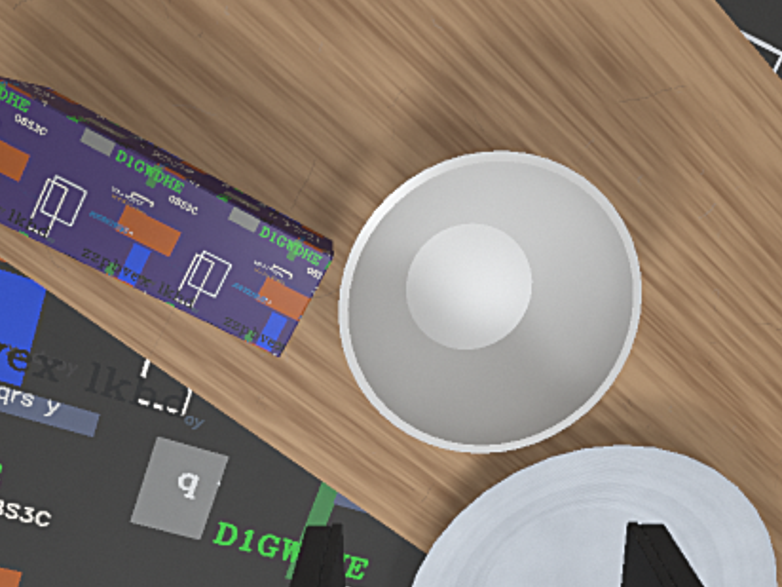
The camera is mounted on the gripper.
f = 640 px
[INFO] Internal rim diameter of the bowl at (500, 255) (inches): 4.4 inches
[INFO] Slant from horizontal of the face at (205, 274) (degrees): 0 degrees
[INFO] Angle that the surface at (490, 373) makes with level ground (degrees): 50 degrees
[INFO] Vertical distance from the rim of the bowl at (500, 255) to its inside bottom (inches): 1.7 inches
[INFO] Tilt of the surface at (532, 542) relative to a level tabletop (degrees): 1 degree
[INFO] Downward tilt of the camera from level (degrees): 77 degrees
